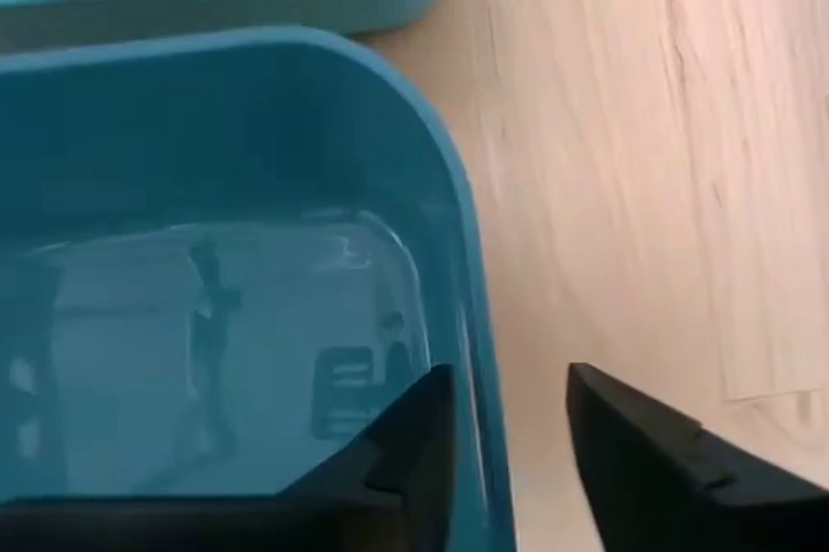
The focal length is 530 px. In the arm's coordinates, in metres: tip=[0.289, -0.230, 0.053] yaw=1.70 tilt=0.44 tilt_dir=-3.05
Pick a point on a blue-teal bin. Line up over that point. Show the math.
Blue-teal bin: at (209, 232)
Spot straight below the gripper: (489, 366)
Offset right in the image ≈ -0.086 m
Offset up in the image ≈ 0.040 m
Image right, in the arm's axes = (cos(yaw), sin(yaw)) = (cos(1.70), sin(1.70)) = (-0.129, 0.992)
Image up, in the arm's axes = (-sin(yaw), cos(yaw)) = (-0.992, -0.129)
Move = offset right × image right + offset up × image up = -0.086 × (-0.129, 0.992) + 0.040 × (-0.992, -0.129) = (-0.029, -0.090) m
Target = tip + move = (0.289, -0.230) + (-0.029, -0.090) = (0.260, -0.320) m
Length of the move = √((-0.029)² + (-0.090)²) = 0.095 m
Lined up before moving (within 0.02 m)? 0.095 ≥ 0.02, so no
